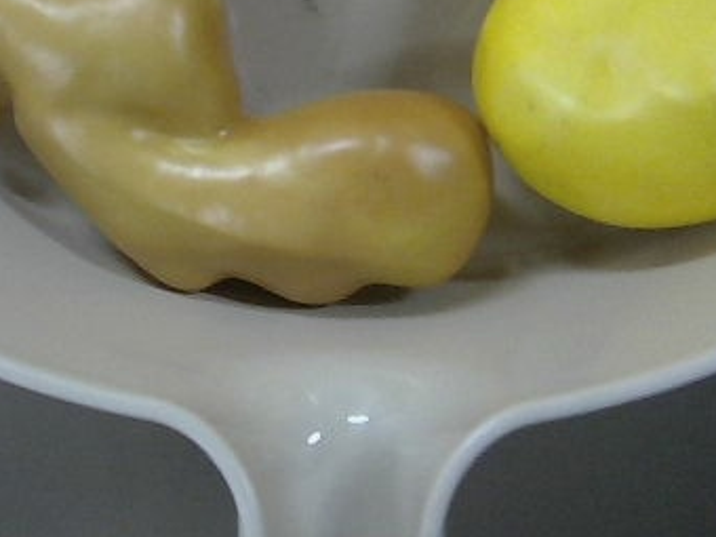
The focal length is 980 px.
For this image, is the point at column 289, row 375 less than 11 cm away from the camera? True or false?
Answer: False
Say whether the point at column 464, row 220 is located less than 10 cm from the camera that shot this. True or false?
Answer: False
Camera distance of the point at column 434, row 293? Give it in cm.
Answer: 18.7 cm
